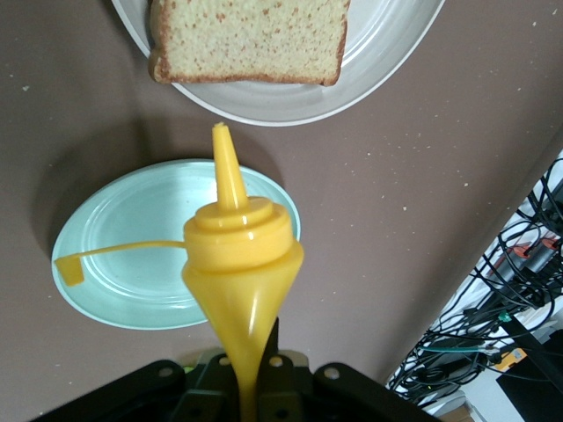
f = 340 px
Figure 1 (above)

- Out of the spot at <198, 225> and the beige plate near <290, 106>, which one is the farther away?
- the beige plate near <290, 106>
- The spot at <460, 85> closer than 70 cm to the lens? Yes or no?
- yes
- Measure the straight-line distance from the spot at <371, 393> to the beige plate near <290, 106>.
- 18.6 cm
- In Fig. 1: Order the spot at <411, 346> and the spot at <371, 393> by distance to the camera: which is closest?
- the spot at <371, 393>
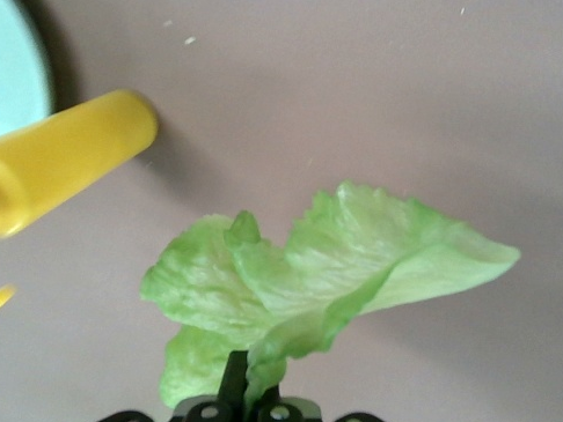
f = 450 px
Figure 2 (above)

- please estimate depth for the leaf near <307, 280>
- 14.0 cm
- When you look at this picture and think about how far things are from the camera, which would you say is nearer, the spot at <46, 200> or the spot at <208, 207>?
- the spot at <46, 200>
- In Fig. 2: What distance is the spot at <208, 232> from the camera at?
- 16.3 cm
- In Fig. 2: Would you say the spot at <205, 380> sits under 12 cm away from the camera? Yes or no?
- no
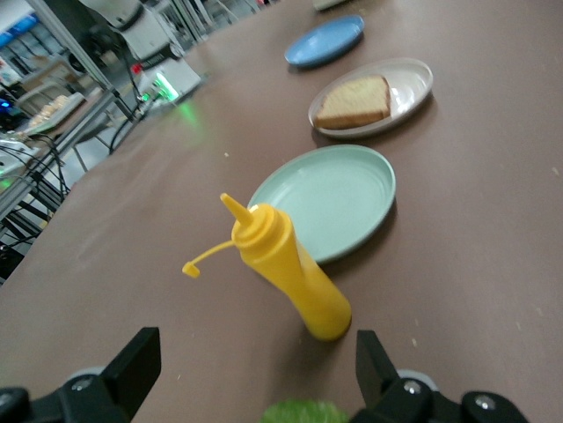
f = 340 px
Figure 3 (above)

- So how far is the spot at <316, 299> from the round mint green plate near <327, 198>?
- 19.4 cm
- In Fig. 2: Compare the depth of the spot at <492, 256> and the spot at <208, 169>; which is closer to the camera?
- the spot at <492, 256>
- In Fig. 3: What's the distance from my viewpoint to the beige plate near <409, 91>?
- 53.0 cm
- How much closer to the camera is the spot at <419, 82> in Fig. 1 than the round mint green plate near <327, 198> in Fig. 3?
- 15.7 cm
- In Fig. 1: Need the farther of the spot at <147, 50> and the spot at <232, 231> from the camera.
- the spot at <147, 50>
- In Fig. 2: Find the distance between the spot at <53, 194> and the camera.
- 24.6 cm
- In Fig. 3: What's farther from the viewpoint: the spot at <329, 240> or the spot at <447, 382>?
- the spot at <329, 240>
